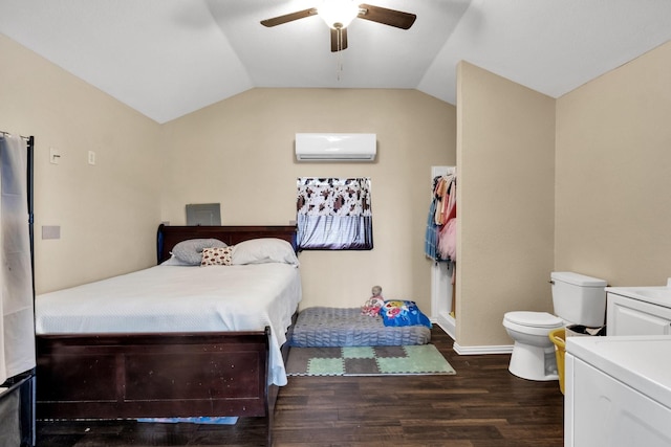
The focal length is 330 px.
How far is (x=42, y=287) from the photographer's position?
2.22 m

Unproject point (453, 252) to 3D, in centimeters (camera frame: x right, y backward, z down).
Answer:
(115, -322, 29)

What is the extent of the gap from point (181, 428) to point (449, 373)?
74.0 inches

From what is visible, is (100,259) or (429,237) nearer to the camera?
(100,259)

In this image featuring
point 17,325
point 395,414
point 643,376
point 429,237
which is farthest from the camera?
point 429,237

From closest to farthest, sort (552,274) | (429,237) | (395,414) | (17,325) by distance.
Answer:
(17,325) → (395,414) → (552,274) → (429,237)

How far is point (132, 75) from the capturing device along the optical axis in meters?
2.74

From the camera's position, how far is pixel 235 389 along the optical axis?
1.70 meters

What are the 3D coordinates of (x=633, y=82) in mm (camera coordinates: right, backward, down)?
(1998, -2209, -948)

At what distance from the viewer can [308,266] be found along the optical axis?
12.5ft

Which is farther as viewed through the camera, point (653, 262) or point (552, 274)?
point (552, 274)

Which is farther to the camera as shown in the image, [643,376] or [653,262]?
[653,262]

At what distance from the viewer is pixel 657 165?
6.75 ft

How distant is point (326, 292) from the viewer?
380cm

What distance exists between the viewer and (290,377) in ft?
8.20

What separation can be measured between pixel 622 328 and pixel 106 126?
3.96 meters

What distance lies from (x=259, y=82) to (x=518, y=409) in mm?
3725

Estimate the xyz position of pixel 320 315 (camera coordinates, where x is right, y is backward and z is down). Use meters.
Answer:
(-0.16, -3.51, 0.98)

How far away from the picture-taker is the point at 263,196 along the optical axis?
3.79m

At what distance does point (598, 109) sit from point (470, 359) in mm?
2210

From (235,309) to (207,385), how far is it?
0.41 m

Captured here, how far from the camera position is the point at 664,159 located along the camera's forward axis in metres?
2.02

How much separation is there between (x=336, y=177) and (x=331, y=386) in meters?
2.22
